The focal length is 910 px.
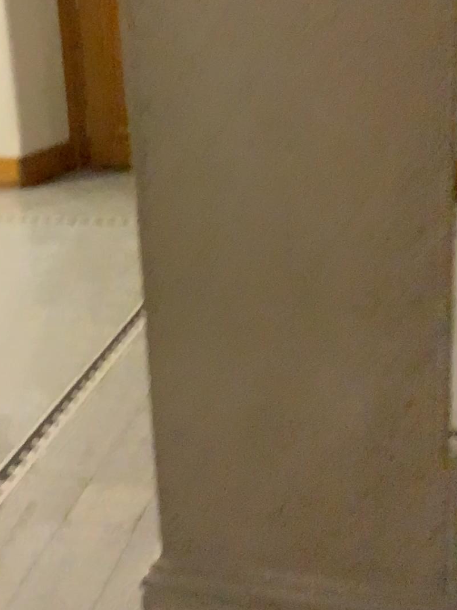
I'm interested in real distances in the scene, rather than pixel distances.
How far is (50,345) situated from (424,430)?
2.27m

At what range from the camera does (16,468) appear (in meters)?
2.74

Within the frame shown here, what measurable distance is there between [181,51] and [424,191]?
17.9 inches

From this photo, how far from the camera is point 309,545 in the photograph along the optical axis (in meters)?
1.75

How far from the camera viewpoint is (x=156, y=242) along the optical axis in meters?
1.60

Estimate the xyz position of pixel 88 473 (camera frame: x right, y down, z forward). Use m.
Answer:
(-0.41, 0.49, 2.72)

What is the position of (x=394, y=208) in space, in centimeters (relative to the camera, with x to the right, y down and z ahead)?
(27, -16, 148)

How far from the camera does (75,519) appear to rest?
8.21ft

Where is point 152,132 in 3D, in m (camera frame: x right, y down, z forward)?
(-0.13, -0.30, 1.54)

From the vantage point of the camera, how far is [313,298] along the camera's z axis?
1573mm

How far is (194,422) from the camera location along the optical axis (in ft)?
5.62

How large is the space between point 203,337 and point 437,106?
568mm

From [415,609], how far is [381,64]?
973 mm

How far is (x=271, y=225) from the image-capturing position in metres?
1.54

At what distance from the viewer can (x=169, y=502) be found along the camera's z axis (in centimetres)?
179

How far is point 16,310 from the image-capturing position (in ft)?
13.1
